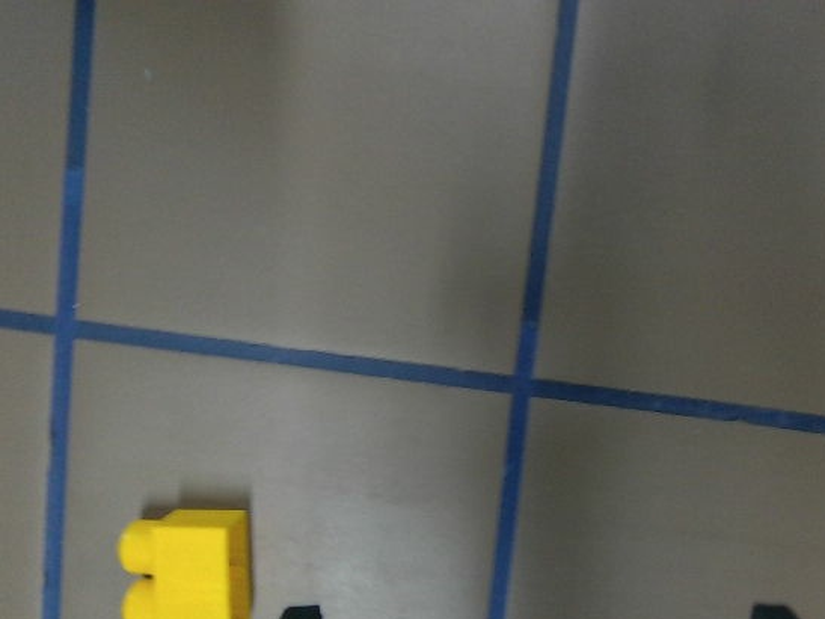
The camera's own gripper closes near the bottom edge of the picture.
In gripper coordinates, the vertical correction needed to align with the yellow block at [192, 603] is 7.5 centimeters down.
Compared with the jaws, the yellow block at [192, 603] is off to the left.
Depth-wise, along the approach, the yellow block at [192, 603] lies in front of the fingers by 16.4 centimeters.
